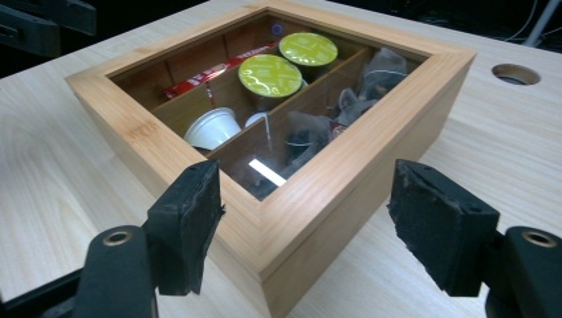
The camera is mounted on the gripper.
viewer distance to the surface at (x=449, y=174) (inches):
9.7
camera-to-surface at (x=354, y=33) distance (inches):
10.4
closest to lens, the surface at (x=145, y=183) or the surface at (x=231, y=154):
surface at (x=231, y=154)
